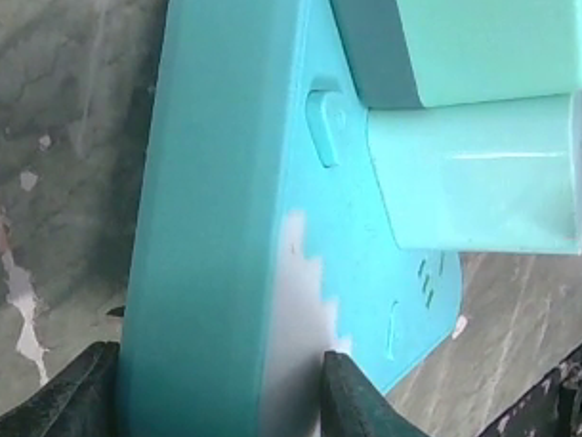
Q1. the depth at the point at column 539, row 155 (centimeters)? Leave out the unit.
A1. 15.0

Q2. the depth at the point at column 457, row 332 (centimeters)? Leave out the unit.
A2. 30.7

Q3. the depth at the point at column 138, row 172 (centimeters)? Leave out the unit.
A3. 17.7

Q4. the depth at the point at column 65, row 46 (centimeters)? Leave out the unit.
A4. 15.5

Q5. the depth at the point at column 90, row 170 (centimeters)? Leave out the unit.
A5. 16.7

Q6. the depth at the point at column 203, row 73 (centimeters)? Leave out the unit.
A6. 13.8

